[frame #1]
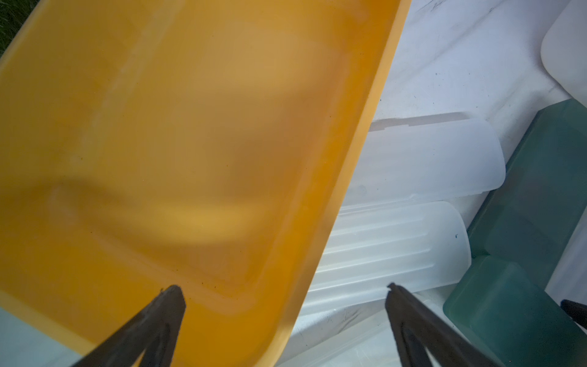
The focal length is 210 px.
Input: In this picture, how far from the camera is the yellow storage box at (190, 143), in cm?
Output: 20.9 cm
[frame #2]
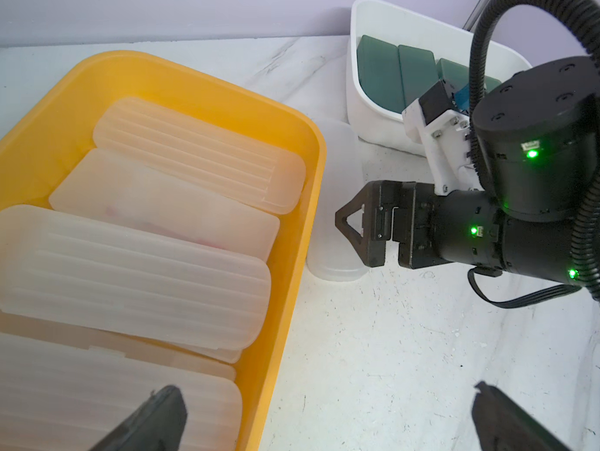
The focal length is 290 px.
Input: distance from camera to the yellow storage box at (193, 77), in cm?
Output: 34.0 cm
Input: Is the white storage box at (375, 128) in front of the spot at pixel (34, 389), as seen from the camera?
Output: No
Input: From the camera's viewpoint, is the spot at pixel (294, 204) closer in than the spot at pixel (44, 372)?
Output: No
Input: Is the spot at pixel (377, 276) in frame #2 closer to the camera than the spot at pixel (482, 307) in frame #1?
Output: No
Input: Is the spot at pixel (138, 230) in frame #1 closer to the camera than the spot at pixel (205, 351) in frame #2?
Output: Yes
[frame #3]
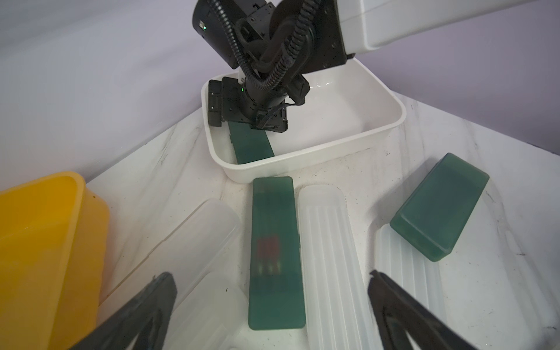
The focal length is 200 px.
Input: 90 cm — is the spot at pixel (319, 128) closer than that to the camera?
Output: Yes
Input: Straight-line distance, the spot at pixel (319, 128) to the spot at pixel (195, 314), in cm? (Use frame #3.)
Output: 37.2 cm
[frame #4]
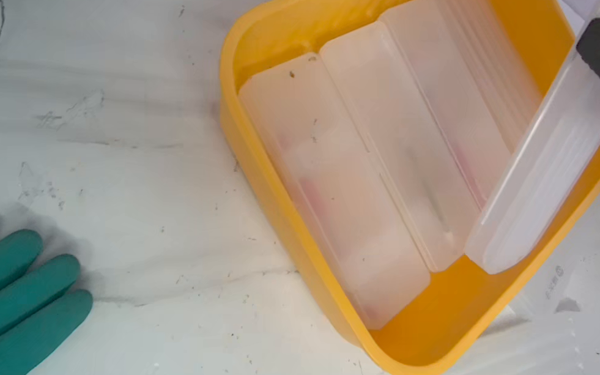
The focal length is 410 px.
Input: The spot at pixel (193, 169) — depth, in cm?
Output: 29.3 cm
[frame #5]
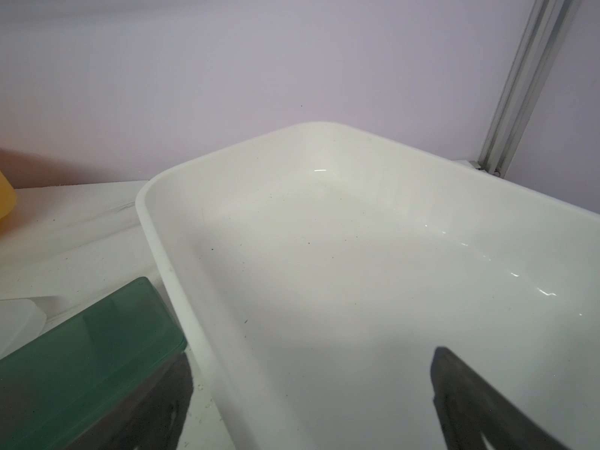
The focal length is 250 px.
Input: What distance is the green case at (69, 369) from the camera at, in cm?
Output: 18.6 cm
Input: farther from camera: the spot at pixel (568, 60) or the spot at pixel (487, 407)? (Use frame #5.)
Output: The spot at pixel (568, 60)
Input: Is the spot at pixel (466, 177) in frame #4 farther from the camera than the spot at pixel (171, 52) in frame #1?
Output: Yes
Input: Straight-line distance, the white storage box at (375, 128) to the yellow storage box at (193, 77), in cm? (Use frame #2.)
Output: 22.6 cm
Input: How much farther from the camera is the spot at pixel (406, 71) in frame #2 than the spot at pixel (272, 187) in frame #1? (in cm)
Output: 26.9 cm
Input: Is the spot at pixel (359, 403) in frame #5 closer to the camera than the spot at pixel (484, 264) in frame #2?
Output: Yes
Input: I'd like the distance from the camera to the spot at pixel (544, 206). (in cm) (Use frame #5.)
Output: 17.7 cm
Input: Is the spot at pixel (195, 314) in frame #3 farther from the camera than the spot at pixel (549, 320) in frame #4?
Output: No
